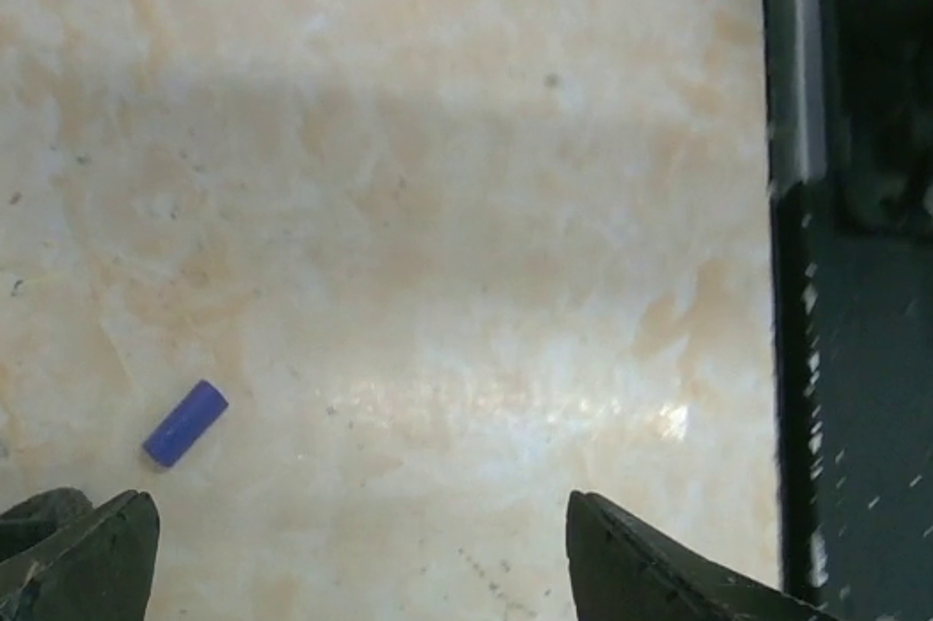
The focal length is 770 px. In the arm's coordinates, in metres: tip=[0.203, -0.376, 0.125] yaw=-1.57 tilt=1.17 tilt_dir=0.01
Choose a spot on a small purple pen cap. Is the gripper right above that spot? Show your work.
Small purple pen cap: at (185, 423)
Going straight down, the gripper lands at: (367, 571)
Error right in the image ≈ -0.060 m
Error up in the image ≈ 0.048 m
Image right, in the arm's axes = (cos(yaw), sin(yaw)) = (cos(-1.57), sin(-1.57)) = (0.001, -1.000)
Image up, in the arm's axes = (-sin(yaw), cos(yaw)) = (1.000, 0.001)
Move = error right × image right + error up × image up = -0.060 × (0.001, -1.000) + 0.048 × (1.000, 0.001) = (0.048, 0.060) m
Goal = tip + move = (0.203, -0.376) + (0.048, 0.060) = (0.251, -0.316) m
Distance to move = √(0.048² + 0.060²) = 0.077 m
Lined up (within 0.02 m)? 0.077 ≥ 0.02, so no
